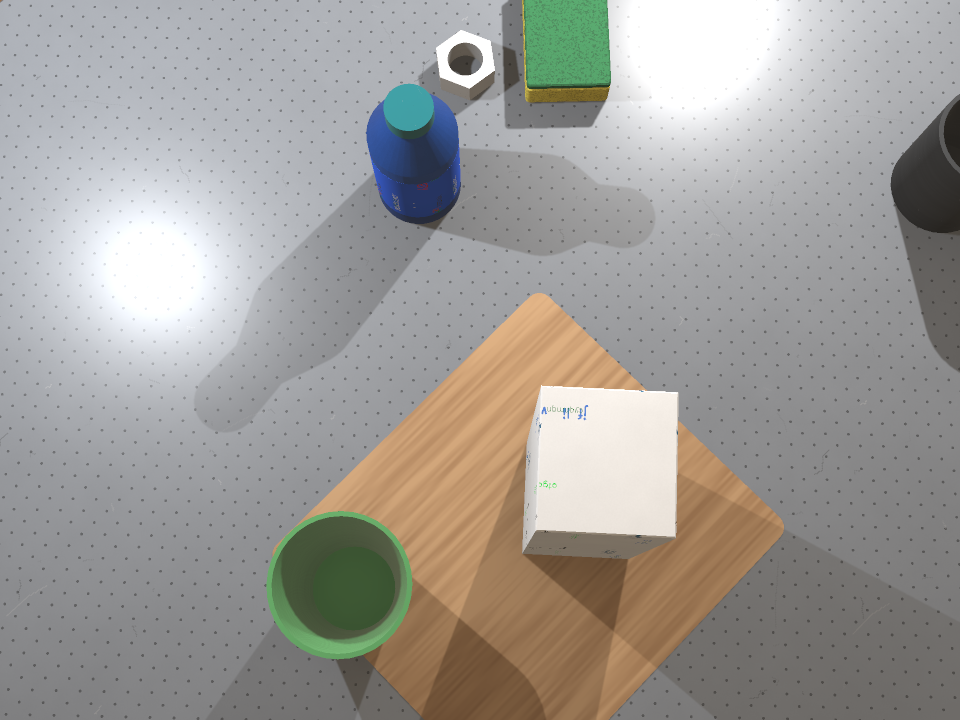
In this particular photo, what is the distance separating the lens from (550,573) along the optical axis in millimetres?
819

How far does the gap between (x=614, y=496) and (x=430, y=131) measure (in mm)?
265

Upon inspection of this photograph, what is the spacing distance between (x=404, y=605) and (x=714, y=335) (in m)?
0.287

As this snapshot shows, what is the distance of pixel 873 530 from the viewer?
82.5 cm

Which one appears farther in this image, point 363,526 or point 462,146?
point 462,146

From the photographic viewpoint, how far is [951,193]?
0.802 m

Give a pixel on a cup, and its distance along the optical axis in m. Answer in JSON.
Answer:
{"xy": [339, 585], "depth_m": 0.813}

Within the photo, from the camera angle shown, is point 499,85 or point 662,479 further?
point 499,85

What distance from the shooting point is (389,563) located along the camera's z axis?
2.646 feet

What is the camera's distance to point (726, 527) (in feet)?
2.706

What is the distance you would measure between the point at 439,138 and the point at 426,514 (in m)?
0.246

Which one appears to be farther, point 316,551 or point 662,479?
point 316,551

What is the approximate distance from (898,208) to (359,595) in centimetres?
45.4

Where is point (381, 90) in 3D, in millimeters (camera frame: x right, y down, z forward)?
(-70, -191, 889)

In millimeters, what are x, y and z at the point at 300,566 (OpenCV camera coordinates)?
(-112, 129, 779)

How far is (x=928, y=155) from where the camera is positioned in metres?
0.801

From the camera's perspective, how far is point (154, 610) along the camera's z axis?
81.4 cm

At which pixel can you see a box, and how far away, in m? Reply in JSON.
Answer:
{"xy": [601, 472], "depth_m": 0.625}

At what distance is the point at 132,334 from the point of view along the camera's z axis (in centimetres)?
85.2
